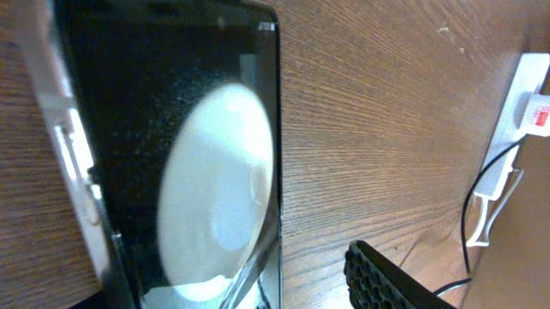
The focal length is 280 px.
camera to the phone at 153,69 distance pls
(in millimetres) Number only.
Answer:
71
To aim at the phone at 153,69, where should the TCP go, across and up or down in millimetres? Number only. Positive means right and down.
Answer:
-30, -61
